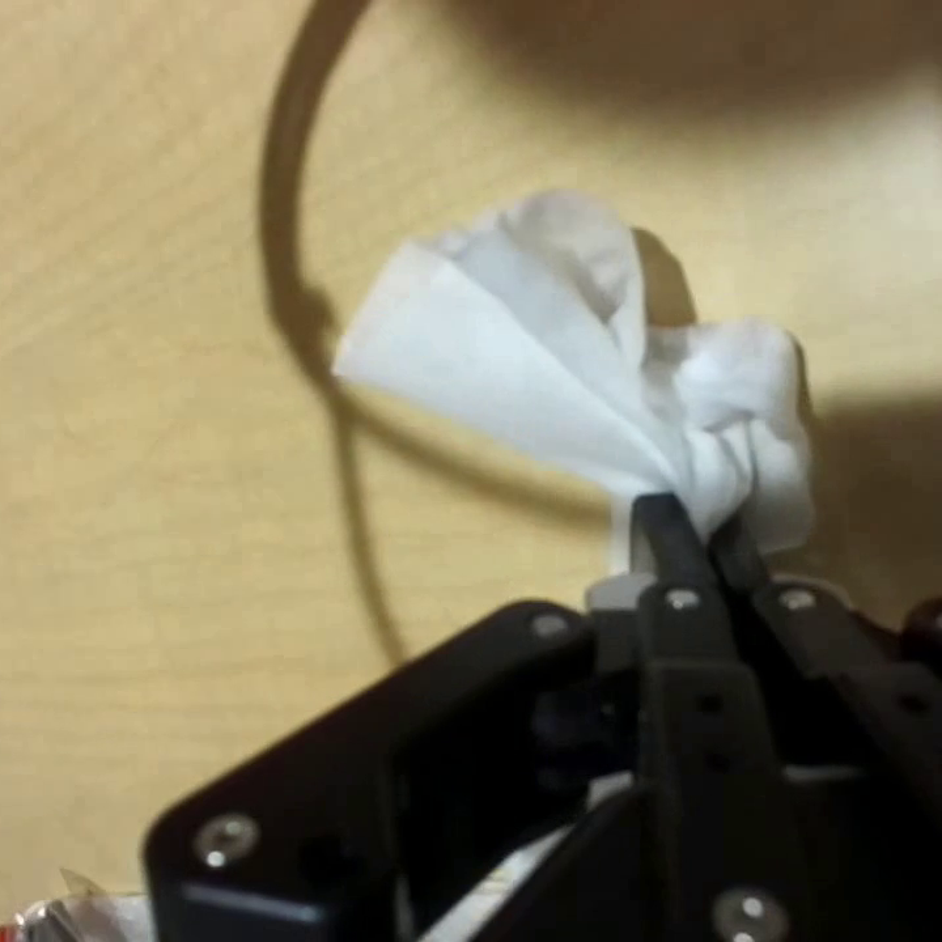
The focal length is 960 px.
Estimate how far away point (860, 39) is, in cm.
14.7
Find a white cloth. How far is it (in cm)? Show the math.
Location: (580, 373)
Edges: (396, 253), (810, 472)
Apparent size = √((810 − 396)² + (472 − 253)²) = 468 px
Real size ≈ 8.0 cm
Depth = focal length × real size ÷ apparent size = 960 × 8.0 ÷ 468 = 16.4 cm
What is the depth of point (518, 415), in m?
0.17
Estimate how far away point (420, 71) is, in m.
0.18
